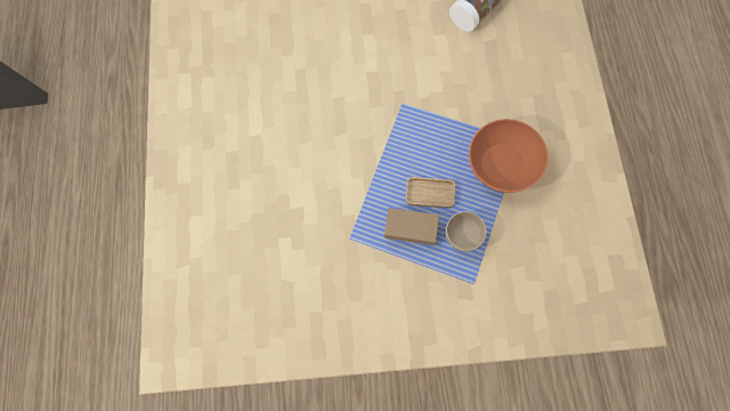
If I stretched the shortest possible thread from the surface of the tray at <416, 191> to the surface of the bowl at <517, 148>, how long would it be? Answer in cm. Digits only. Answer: 4
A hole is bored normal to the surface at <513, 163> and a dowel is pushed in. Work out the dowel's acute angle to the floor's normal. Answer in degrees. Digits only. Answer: 0
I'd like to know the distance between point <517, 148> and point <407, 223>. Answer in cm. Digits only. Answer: 24
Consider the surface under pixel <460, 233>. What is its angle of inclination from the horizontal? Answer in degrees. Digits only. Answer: 0
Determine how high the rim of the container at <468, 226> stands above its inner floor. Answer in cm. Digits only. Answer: 3
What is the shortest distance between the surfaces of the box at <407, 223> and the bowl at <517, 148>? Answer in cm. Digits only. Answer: 9
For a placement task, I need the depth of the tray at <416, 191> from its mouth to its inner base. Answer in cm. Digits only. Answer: 1
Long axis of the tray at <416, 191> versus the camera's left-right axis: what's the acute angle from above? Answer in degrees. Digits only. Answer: 6
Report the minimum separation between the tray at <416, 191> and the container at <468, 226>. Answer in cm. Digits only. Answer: 2
